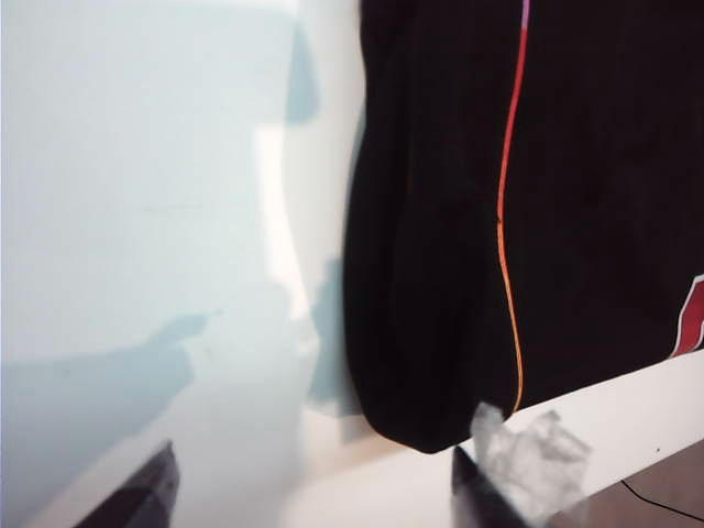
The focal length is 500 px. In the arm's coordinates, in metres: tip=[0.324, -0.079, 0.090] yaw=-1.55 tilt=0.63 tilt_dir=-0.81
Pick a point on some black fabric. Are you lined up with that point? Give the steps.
Black fabric: at (580, 341)
Spot straight below the gripper: (227, 367)
Offset right in the image ≈ 0.159 m
Offset up in the image ≈ -0.006 m (as if seen from straight overhead; perspective puts the point's pixel above the landing spot)
Image right, in the arm's axes = (cos(yaw), sin(yaw)) = (cos(-1.55), sin(-1.55)) = (0.021, -1.000)
Image up, in the arm's axes = (-sin(yaw), cos(yaw)) = (1.000, 0.021)
Move = offset right * image right + offset up * image up = 0.159 * (0.021, -1.000) + (-0.006) * (1.000, 0.021) = (-0.003, -0.159) m
Target = tip + move = (0.324, -0.079) + (-0.003, -0.159) = (0.321, -0.238) m
Length of the move = sqrt((-0.003)^2 + (-0.159)^2) = 0.159 m
Lined up (within 0.02 m)? 0.159 >= 0.02, so no
